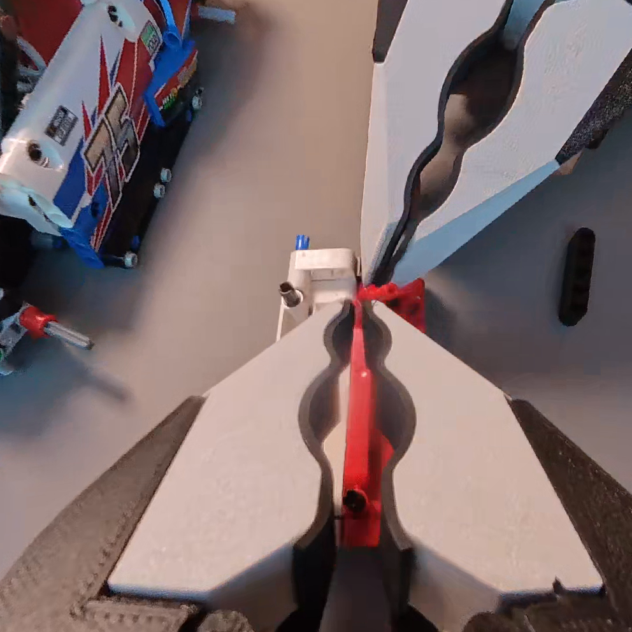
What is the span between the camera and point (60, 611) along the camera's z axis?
62 mm

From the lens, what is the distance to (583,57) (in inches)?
5.40

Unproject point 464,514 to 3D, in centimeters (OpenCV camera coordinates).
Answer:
(2.2, 2.9, 7.0)

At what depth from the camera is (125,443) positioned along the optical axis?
0.17 m

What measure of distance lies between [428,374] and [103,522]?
0.202 feet

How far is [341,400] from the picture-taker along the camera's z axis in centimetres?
16.6

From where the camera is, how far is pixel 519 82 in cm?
14.1

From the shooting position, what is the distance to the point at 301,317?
7.04 inches

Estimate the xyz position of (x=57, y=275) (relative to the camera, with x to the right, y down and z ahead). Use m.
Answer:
(-0.092, -0.013, 0.198)

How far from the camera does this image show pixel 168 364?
180 mm

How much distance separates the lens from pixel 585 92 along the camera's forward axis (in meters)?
0.14

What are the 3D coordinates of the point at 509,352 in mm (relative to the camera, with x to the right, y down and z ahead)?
(70, 14, 176)

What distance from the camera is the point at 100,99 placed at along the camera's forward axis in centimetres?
18.4
